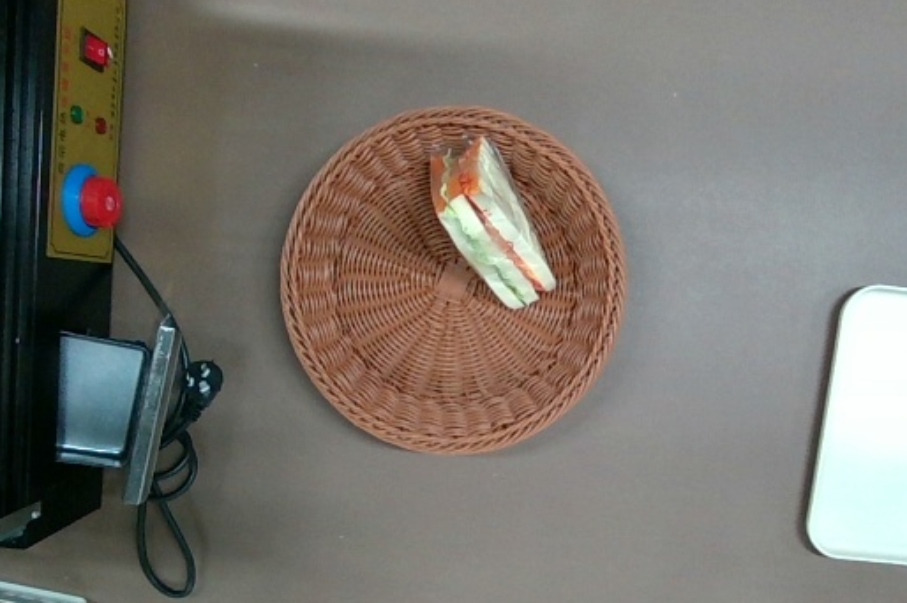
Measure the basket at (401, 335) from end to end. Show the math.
Real size ≈ 29.3 cm
Endpoints: (453, 108), (453, 454)
Size in the image = 454 − 108 = 346 px
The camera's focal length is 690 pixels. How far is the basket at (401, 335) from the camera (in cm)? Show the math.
Depth = focal length × real size / size in the image = 690 × 29.3 / 346 = 58.4 cm
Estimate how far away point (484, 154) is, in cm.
55.1
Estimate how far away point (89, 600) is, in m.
0.66
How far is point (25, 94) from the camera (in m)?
0.49
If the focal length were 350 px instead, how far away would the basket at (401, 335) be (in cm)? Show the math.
Depth = focal length × real size / size in the image = 350 × 29.3 / 346 = 29.6 cm
